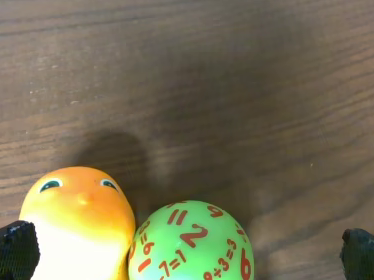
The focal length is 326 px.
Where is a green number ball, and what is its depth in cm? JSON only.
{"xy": [192, 258], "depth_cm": 14.6}
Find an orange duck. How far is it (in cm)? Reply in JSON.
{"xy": [75, 224], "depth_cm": 15.1}
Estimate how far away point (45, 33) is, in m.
0.246
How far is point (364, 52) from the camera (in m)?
0.240
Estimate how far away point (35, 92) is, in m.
0.235
